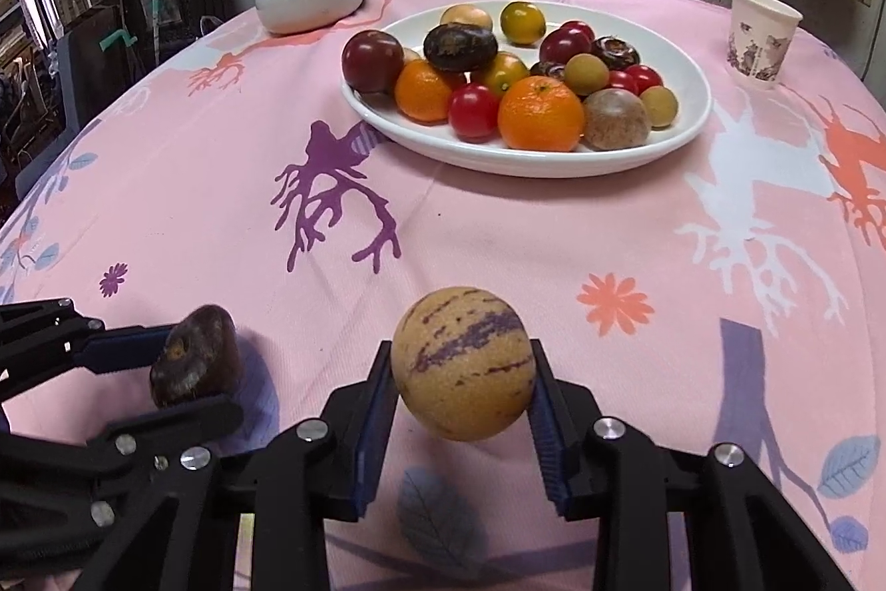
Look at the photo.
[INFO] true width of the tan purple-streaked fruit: 3.6 cm.
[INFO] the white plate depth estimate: 20.1 cm.
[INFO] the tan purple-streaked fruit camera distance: 9.2 cm.
